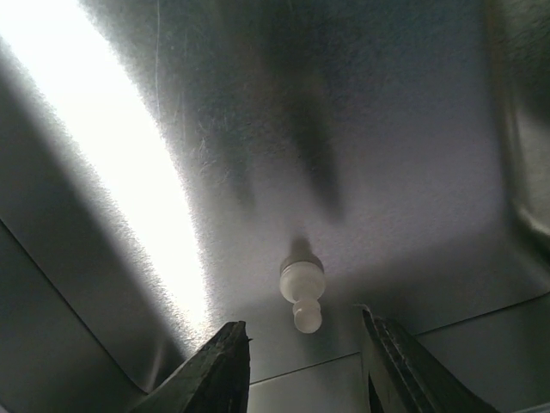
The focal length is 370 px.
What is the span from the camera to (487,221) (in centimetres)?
12.2

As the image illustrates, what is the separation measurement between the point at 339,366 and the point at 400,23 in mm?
126

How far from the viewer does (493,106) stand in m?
0.106

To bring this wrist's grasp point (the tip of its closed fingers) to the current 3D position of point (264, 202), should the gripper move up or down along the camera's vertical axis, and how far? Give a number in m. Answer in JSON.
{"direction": "up", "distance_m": 0.036}

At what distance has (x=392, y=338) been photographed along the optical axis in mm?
78

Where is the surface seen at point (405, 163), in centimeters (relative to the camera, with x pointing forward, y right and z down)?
(11.4, 4.1, -1.3)

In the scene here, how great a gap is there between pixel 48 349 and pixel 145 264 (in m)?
0.039

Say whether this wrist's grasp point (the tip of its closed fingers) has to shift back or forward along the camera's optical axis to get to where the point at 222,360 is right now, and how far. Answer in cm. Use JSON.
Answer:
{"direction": "back", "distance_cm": 2.3}

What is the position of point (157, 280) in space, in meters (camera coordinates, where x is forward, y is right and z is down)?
(0.133, -0.041, 0.026)

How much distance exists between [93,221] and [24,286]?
0.100 feet

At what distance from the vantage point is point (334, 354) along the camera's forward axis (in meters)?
0.147

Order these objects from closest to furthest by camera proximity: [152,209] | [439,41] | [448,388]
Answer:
[448,388]
[439,41]
[152,209]

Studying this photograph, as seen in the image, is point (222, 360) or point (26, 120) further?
point (26, 120)

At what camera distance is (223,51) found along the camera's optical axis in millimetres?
101

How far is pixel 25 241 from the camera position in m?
0.127

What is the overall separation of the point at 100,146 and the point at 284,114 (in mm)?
55

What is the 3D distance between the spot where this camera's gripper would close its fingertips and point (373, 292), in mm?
49

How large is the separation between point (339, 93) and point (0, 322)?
0.387 ft

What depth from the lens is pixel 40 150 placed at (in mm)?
114

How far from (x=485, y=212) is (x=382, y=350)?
0.235ft

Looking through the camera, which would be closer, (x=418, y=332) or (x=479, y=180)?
(x=479, y=180)

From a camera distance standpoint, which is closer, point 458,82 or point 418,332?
point 458,82

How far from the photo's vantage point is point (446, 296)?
5.33 inches

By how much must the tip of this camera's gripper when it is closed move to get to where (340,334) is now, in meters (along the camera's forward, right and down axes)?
(0.049, 0.016, 0.016)

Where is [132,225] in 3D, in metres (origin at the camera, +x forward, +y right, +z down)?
(0.124, -0.046, 0.006)

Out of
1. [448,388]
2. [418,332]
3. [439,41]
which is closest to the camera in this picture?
[448,388]

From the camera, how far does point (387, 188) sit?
0.117 meters
